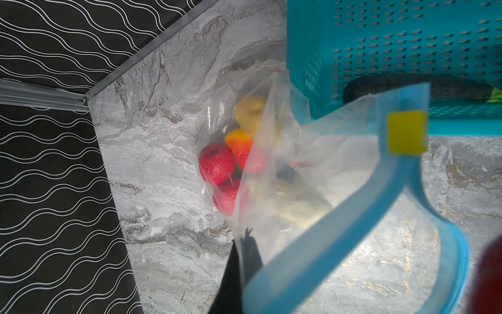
depth of the teal basket near (351, 38)
=> Approximately 24.7 centimetres.
Given the red round toy fruit near (217, 164) and the dark elongated food near (448, 87), return the one closer to the camera.
=> The closer one is the dark elongated food.
Any idea how wide the red round toy fruit near (217, 164) is?
=> That'd be about 7.0 centimetres.
